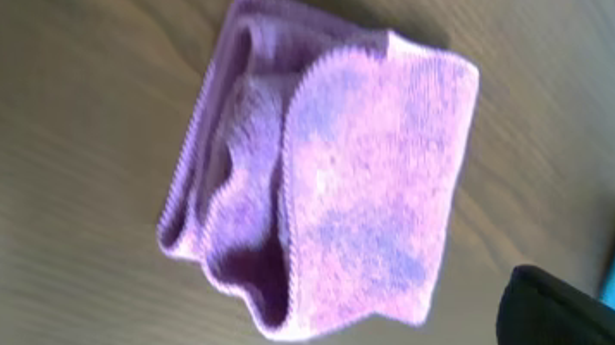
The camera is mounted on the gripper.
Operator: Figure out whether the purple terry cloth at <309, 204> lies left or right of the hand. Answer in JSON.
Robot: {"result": "right"}
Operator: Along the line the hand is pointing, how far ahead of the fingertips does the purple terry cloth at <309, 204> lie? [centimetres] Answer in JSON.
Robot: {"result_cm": 9.6}
